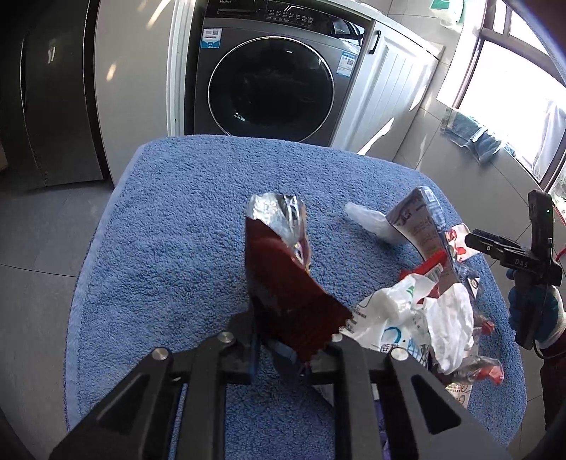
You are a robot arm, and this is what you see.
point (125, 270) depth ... 145 millimetres
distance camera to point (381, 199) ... 288 millimetres
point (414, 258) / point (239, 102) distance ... 769 millimetres
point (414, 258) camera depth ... 228 millimetres
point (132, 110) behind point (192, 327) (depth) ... 419 millimetres
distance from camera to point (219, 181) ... 237 millimetres
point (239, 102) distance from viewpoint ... 685 millimetres
